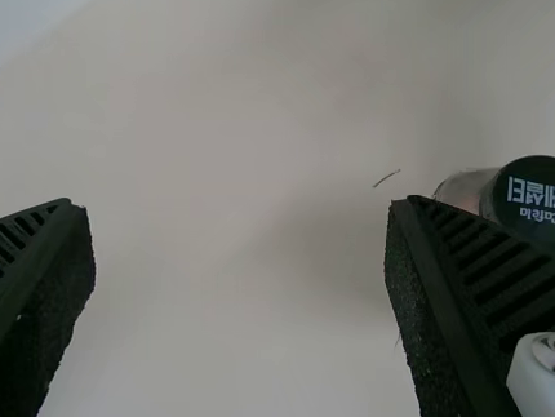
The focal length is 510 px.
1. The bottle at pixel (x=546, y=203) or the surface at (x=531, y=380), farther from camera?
the bottle at pixel (x=546, y=203)
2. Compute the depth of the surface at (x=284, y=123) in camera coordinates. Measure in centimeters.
39.1 centimetres
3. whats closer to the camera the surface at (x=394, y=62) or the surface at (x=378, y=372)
the surface at (x=378, y=372)
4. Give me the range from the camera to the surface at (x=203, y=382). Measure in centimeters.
34.6 centimetres
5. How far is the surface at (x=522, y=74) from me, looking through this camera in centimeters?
37.5 centimetres
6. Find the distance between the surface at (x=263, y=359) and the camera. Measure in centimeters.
34.5 centimetres
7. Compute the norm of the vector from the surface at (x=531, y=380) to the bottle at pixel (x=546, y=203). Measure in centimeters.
14.3 centimetres
